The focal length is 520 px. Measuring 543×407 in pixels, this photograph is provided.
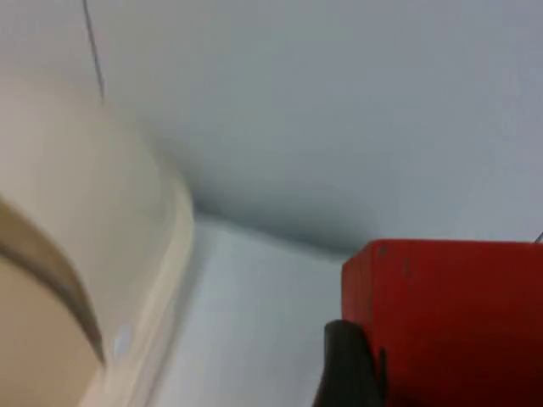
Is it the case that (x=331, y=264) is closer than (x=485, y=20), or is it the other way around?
(x=485, y=20)

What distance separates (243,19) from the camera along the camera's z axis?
0.347 metres

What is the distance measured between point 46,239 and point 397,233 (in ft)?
1.080

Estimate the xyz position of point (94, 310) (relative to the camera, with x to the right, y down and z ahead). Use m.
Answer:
(-0.083, 0.044, 0.245)

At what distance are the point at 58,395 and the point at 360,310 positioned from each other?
8.08 inches

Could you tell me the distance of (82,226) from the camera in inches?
9.75

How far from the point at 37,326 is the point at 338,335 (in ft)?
0.612

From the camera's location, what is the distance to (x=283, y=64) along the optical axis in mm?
365

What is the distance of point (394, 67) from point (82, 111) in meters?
0.264

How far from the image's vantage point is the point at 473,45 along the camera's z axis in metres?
0.316

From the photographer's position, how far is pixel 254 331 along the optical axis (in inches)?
18.65

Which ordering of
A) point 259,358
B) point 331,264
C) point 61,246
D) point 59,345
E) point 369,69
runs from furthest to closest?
point 331,264 → point 259,358 → point 369,69 → point 59,345 → point 61,246

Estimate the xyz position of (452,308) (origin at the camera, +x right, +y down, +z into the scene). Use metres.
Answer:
(0.035, 0.017, 0.099)

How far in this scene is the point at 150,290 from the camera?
12.54 inches

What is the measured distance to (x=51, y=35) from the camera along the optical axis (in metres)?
0.399

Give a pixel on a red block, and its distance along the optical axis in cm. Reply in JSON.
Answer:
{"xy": [450, 323], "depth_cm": 9.8}

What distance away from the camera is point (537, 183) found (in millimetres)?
387

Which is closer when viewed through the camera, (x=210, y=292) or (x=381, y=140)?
(x=381, y=140)
